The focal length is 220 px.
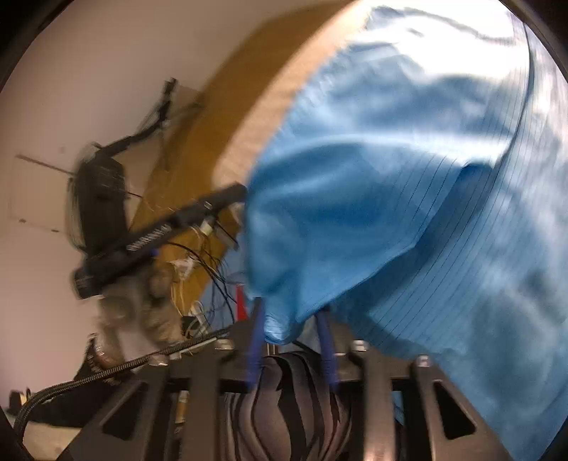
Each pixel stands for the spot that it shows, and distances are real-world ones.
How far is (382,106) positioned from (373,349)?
141 mm

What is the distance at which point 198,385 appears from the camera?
5.2 centimetres

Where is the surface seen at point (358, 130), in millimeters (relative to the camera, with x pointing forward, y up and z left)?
(119, 74, -47)

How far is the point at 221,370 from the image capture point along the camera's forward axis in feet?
0.208

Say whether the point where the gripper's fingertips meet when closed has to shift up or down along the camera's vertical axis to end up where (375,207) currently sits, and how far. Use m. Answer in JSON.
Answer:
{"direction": "up", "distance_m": 0.057}

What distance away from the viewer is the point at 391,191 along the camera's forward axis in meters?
0.100

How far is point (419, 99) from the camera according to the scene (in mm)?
95

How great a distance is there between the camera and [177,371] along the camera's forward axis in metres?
0.062

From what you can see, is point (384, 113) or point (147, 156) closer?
point (384, 113)

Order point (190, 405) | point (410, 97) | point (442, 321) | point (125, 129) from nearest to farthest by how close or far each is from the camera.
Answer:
point (190, 405) → point (442, 321) → point (410, 97) → point (125, 129)

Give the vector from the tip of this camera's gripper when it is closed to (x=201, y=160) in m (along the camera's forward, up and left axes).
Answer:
(0.965, 0.518, 0.466)

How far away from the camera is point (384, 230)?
0.103 meters

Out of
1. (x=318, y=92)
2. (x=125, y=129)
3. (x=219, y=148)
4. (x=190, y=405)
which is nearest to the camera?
(x=190, y=405)

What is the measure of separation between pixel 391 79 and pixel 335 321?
0.166 m

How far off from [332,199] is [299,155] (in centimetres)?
4.1

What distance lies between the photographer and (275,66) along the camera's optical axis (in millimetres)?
877

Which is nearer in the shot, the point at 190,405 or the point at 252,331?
the point at 190,405

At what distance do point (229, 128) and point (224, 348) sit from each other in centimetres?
114.0

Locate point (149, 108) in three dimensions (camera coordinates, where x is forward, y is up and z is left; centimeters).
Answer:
(148.6, 132.5, 129.0)

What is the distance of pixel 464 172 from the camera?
3.14 inches

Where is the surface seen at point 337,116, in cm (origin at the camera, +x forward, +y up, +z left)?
(13.1, 9.2, -3.7)

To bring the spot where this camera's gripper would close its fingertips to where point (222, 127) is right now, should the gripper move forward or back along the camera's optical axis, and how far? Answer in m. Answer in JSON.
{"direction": "forward", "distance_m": 0.910}

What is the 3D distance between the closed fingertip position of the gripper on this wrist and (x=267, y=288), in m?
0.016

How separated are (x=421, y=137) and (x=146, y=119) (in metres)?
2.339

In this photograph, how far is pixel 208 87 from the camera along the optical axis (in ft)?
5.017

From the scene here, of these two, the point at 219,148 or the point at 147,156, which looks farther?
the point at 147,156

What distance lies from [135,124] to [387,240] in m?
2.360
